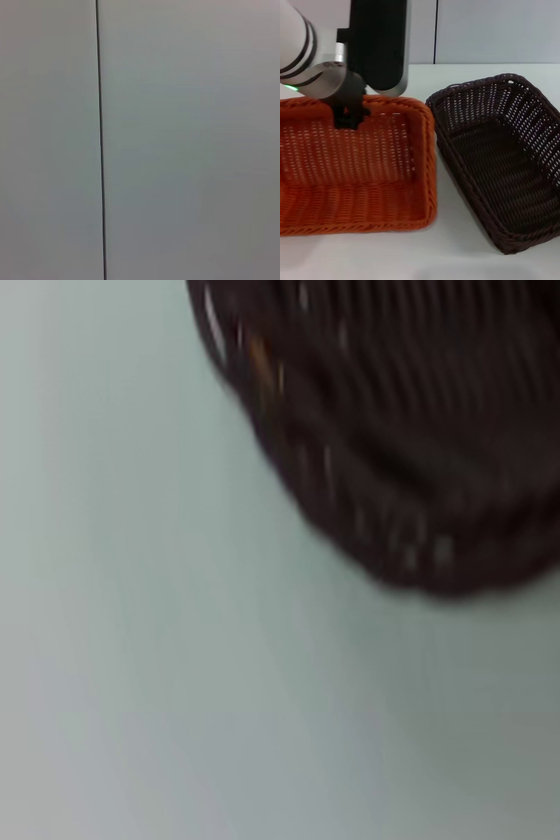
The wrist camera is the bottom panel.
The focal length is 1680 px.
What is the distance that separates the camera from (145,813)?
1.451 ft

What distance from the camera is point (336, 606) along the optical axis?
0.41m

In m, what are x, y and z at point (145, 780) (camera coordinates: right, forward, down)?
(-0.035, 0.443, 0.057)

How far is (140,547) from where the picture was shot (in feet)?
1.49

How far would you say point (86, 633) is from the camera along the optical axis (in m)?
0.46

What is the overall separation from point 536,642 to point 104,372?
0.520 feet

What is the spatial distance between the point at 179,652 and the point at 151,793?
0.122 ft

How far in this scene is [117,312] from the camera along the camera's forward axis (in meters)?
0.47

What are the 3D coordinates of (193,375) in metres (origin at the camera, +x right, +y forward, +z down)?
(-0.023, 0.453, -0.050)

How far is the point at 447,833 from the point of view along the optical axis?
15.17 inches

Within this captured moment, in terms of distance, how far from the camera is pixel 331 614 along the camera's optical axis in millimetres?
411

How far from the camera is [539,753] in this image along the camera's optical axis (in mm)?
375

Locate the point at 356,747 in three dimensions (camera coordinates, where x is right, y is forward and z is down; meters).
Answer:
(0.018, 0.402, 0.045)

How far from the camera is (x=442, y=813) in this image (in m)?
0.39
